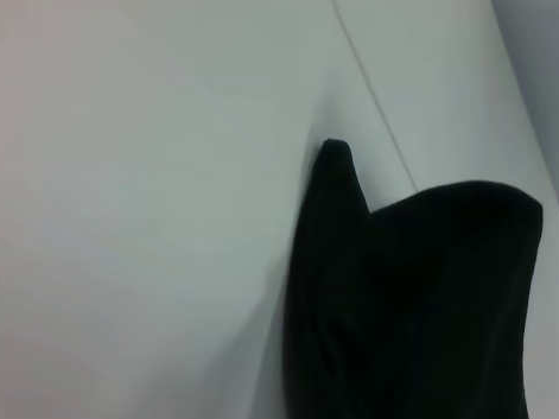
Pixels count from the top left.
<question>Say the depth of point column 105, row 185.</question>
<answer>18.7cm</answer>
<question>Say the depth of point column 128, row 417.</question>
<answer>17.5cm</answer>
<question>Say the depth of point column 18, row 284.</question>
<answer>15.4cm</answer>
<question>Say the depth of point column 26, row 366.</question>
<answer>15.1cm</answer>
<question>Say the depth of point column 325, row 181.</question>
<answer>30.8cm</answer>
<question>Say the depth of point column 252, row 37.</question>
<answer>28.8cm</answer>
